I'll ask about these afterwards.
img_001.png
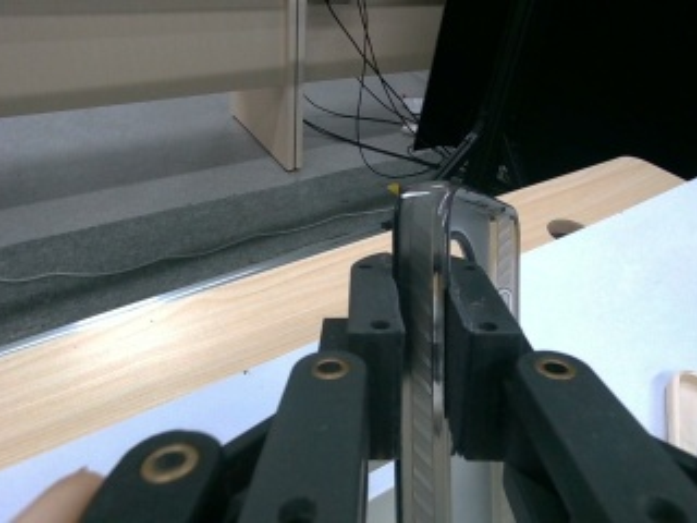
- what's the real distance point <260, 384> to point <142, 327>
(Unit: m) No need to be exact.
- Roughly 0.1 metres.
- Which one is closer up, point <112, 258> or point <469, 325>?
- Point <469, 325>.
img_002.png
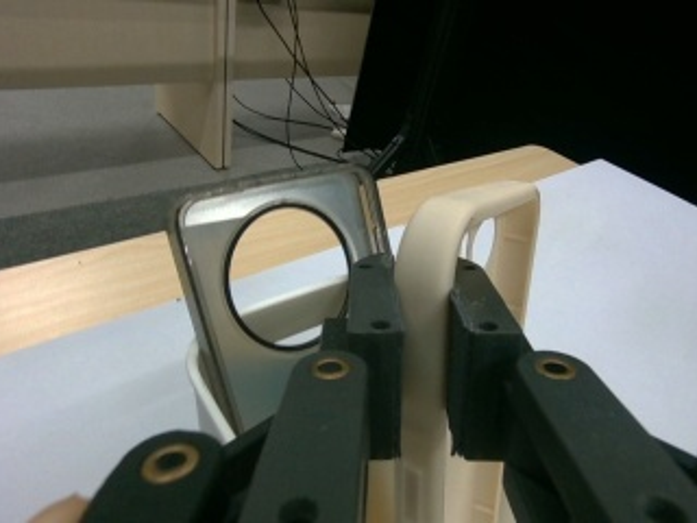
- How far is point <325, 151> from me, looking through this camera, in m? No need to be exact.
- Roughly 2.0 metres.
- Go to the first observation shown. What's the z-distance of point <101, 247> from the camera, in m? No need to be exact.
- Roughly 1.4 metres.
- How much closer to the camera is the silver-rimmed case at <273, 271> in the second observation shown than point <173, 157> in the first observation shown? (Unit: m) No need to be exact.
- 1.4 metres.
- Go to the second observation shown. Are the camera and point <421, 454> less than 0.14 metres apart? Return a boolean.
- True
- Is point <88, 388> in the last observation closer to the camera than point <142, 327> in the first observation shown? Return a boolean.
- True
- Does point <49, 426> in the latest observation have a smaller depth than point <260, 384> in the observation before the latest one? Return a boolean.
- True
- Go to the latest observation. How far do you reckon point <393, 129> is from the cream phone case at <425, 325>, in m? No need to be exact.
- Roughly 1.6 metres.
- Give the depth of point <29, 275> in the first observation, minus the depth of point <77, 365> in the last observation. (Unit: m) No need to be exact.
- 1.0 metres.
